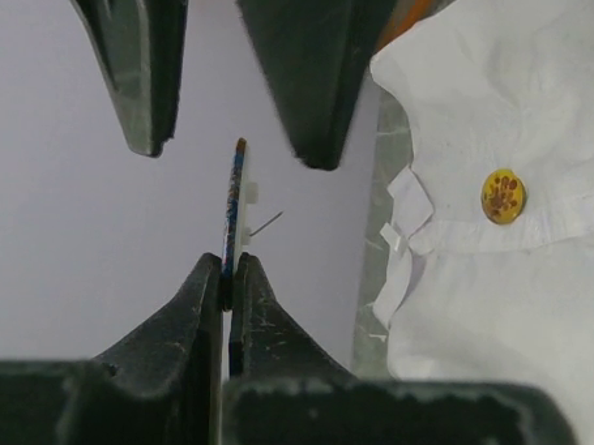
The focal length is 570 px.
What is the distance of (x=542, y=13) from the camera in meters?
0.45

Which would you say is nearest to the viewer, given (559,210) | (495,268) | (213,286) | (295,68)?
(213,286)

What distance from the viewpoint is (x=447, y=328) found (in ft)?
1.70

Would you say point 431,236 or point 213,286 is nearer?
point 213,286

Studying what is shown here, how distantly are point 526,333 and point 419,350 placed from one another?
98 millimetres

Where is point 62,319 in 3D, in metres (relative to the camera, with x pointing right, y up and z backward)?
(-0.271, -0.111, -0.636)

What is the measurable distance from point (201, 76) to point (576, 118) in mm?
475

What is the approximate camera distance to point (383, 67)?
1.879 feet

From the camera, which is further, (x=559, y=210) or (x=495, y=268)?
(x=495, y=268)

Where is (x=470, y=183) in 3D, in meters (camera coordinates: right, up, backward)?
(0.157, 0.036, -0.525)

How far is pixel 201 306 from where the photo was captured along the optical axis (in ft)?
0.34

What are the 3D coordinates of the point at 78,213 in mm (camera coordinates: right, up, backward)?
(-261, 11, -656)

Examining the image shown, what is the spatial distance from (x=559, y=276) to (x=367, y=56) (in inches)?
12.01

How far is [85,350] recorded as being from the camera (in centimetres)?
64.1

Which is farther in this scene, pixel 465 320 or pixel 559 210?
pixel 465 320

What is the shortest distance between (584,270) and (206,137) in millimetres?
480

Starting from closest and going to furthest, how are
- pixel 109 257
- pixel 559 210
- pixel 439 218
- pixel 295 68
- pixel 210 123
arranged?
pixel 295 68, pixel 559 210, pixel 439 218, pixel 109 257, pixel 210 123

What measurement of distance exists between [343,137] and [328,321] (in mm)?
609

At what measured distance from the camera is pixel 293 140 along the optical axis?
0.15 metres

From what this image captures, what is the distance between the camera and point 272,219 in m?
0.73

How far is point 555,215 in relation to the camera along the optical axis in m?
0.40

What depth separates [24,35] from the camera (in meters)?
0.65

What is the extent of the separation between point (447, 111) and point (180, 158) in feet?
1.11
